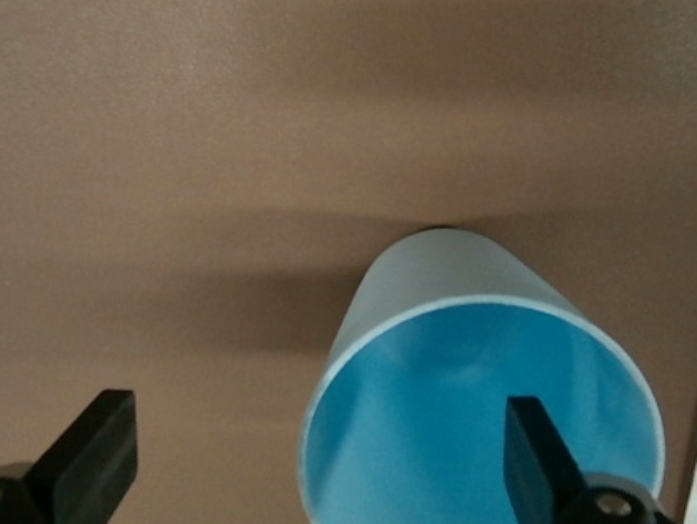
The Euclidean distance from the gripper fingertips to the blue cup is 7cm.
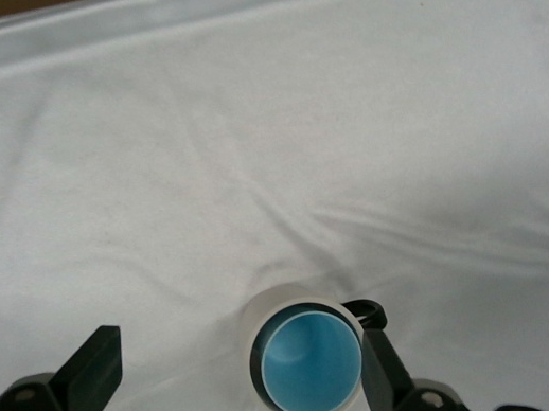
The Euclidean distance from the gripper fingertips to the cup is 18cm.
